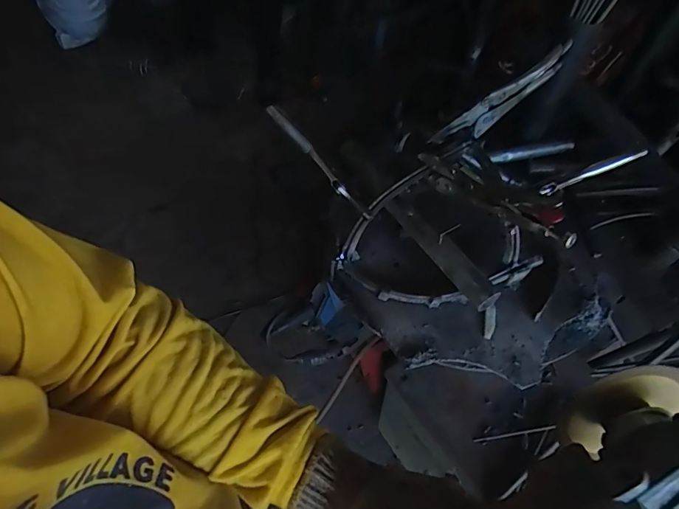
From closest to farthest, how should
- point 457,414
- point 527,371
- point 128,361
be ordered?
1. point 128,361
2. point 527,371
3. point 457,414

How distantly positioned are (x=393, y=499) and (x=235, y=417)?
11.3cm

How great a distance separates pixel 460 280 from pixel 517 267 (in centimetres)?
7.8

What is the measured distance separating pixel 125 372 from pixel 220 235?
1.545m

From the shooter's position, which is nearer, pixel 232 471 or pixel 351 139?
pixel 232 471

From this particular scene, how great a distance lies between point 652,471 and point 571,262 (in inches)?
15.49

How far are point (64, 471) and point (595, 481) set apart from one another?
253mm

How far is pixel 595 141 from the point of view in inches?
27.83

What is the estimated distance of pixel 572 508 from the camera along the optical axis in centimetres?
22.2

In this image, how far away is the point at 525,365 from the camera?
0.496 meters

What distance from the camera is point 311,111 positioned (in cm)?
187.5

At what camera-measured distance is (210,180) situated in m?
1.731

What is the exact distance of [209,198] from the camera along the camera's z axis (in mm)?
1762

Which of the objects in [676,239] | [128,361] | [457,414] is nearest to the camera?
[128,361]

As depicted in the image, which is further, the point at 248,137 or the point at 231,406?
the point at 248,137

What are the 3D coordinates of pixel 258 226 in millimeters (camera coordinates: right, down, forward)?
(-323, -113, 1775)

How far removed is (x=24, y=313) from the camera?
214 millimetres

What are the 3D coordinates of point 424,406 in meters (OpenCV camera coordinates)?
(0.152, 0.273, 0.800)

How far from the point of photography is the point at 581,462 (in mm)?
236

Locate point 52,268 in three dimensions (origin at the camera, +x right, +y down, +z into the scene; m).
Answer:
(-0.156, 0.007, 0.242)

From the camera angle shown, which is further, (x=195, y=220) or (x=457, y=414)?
(x=195, y=220)

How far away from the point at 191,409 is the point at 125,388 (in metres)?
0.043

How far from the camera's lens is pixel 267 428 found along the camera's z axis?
0.295 metres
